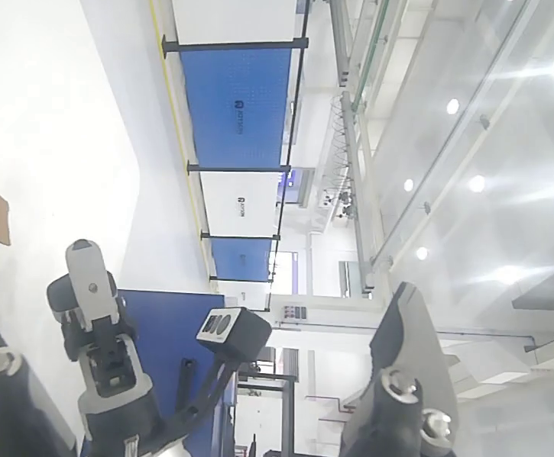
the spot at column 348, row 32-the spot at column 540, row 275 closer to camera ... spot at column 540, row 275
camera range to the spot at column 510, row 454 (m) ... 5.6
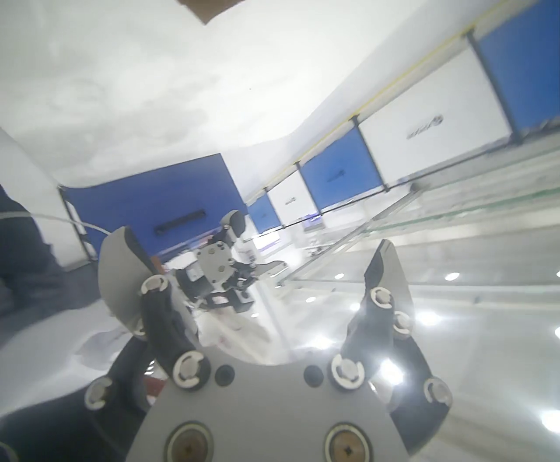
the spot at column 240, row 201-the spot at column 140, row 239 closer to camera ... spot at column 140, row 239
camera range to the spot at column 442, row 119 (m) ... 2.1
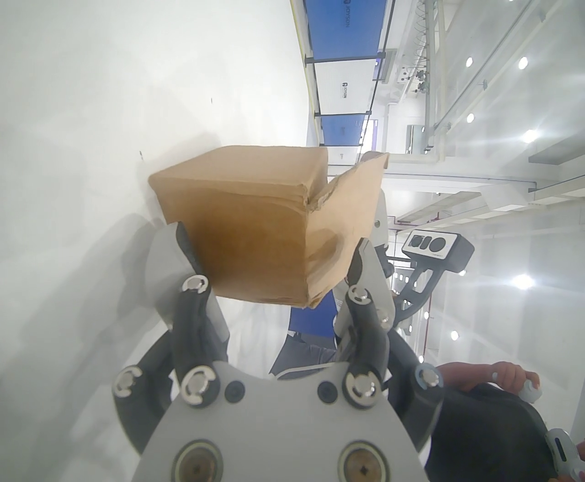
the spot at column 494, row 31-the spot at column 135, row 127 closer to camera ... spot at column 135, row 127
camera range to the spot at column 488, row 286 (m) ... 5.1
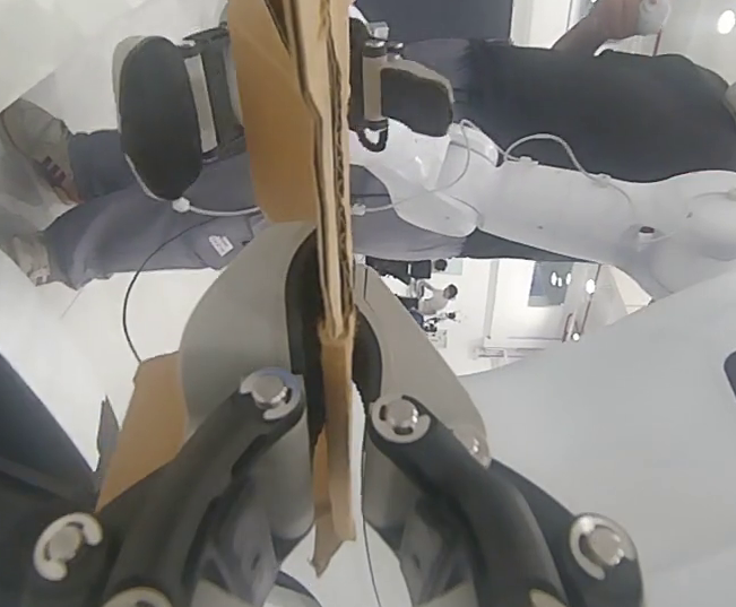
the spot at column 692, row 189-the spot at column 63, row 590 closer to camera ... spot at column 63, row 590
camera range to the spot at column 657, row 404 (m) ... 0.4
